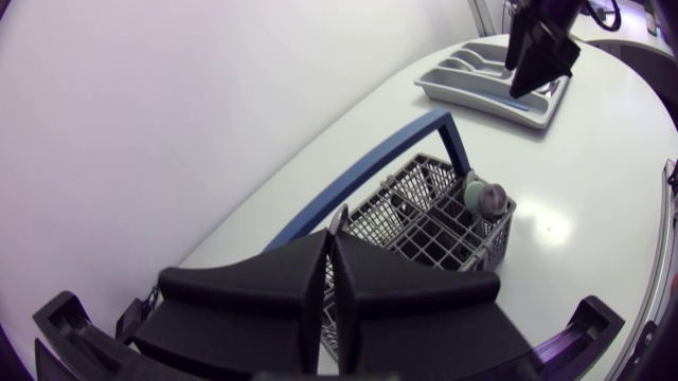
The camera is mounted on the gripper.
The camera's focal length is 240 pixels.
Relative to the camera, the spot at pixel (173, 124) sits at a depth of 55 cm.
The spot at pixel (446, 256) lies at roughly 18 cm from the camera.
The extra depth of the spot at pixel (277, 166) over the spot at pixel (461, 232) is 55 cm.
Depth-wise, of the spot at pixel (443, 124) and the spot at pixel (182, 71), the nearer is the spot at pixel (443, 124).
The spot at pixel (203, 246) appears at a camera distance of 67 cm.
